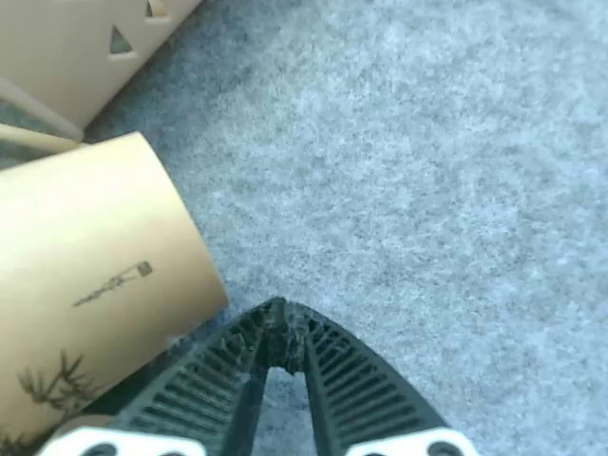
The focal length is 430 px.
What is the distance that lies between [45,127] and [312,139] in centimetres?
9.6

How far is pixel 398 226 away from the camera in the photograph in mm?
143

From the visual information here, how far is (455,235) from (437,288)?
0.019m

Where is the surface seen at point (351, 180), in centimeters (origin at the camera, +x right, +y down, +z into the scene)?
(1.2, -1.6, 14.6)

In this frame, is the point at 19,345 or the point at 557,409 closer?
the point at 19,345

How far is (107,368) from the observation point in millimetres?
101

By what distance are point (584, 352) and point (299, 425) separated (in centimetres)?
9.1

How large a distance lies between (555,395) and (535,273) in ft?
0.123

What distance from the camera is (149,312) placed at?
103 mm

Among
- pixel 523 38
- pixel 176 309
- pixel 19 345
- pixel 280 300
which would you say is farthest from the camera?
pixel 523 38

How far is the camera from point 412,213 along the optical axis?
143 millimetres

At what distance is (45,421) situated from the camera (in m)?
0.095

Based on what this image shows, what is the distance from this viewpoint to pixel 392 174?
5.75 inches

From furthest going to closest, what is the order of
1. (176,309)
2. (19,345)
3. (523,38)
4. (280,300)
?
(523,38)
(280,300)
(176,309)
(19,345)

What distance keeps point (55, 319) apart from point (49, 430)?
29 millimetres

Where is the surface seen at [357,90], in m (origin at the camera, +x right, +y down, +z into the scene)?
(0.015, -0.049, 0.152)

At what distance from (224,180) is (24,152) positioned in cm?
7.4

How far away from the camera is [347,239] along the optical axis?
14.3cm

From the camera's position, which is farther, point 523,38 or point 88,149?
point 523,38

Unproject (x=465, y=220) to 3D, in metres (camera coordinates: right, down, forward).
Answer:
(0.050, -0.003, 0.142)

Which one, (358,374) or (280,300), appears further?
(280,300)

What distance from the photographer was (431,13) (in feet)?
0.510

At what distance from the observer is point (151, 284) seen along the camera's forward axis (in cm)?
10.1
